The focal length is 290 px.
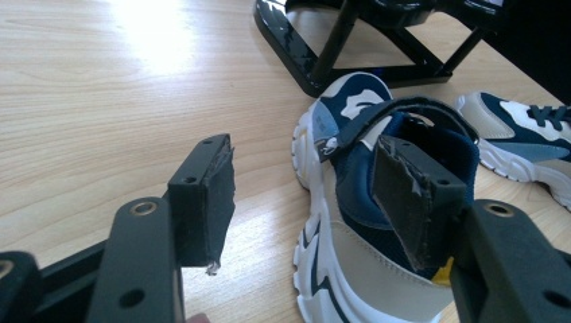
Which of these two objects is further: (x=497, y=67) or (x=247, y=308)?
(x=497, y=67)

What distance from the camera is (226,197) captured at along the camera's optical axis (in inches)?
3.77

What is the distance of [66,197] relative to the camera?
0.162m

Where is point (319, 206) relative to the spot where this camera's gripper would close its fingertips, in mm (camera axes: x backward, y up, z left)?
(-65, -21, -11)

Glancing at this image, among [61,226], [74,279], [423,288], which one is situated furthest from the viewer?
[61,226]

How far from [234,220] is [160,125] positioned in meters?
0.091

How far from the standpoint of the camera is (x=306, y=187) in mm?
220

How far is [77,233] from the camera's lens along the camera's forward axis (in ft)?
0.503

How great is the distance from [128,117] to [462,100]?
33.6 centimetres

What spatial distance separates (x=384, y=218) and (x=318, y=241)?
55 mm

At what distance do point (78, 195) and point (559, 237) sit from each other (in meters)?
0.417

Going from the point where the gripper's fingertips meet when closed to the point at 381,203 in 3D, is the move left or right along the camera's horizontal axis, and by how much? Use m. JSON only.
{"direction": "right", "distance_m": 0.024}

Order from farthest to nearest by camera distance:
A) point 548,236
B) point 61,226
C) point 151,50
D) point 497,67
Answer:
point 497,67, point 548,236, point 151,50, point 61,226

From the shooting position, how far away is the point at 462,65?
0.489 metres

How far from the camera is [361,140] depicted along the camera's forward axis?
0.156 m

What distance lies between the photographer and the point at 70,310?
60mm

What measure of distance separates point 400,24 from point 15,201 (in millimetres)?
290

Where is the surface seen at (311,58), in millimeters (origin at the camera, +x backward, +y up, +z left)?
(-314, 110, -30)

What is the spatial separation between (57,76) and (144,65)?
0.062m

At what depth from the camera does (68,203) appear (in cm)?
16.1

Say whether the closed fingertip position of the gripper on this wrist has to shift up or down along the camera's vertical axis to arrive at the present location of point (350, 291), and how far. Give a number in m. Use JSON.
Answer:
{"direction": "down", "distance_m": 0.057}

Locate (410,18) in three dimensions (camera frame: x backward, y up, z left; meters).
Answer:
(-0.244, 0.120, -0.106)

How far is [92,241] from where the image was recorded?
153 mm

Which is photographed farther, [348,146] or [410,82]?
[410,82]

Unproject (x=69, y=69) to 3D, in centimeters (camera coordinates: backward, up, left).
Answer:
(-21.6, 6.9, 16.1)

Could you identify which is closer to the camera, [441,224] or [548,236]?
[441,224]

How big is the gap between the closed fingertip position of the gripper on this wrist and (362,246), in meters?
0.048
